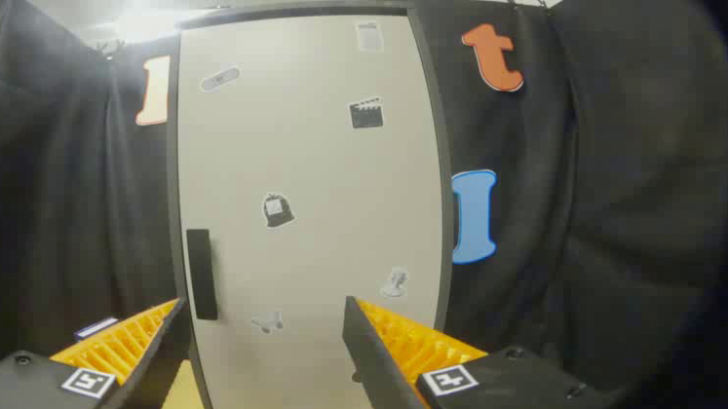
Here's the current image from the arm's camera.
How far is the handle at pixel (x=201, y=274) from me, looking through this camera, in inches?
14.1 inches

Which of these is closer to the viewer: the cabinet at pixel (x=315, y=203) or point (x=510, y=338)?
the cabinet at pixel (x=315, y=203)

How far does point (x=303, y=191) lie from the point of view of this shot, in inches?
15.6 inches

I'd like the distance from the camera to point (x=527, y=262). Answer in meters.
0.990 meters

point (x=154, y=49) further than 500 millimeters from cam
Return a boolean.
true

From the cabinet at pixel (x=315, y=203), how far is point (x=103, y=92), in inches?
40.2 inches

